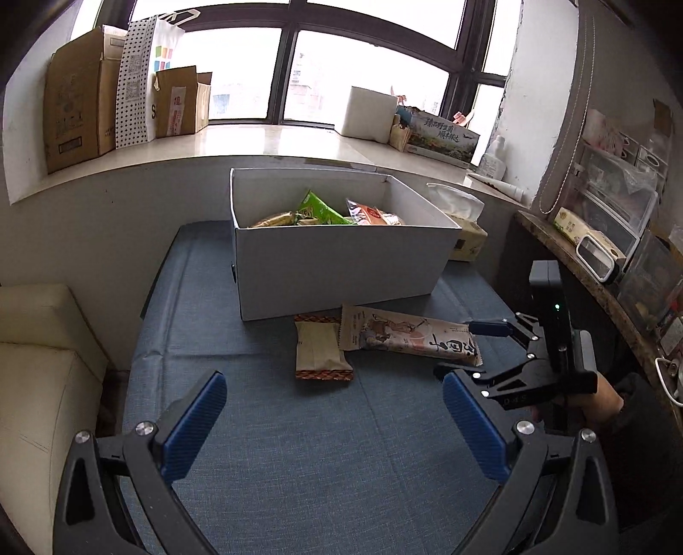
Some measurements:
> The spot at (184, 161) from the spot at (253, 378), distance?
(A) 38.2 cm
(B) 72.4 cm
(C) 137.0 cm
(A)
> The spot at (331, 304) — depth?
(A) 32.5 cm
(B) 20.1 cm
(A)
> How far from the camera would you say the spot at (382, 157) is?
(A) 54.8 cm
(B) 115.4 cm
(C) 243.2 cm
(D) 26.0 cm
(A)
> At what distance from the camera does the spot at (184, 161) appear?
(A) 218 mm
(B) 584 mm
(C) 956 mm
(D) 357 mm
(D)
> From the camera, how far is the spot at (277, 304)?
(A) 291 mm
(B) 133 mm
(A)
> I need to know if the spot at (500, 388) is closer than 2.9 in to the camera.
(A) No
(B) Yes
(A)
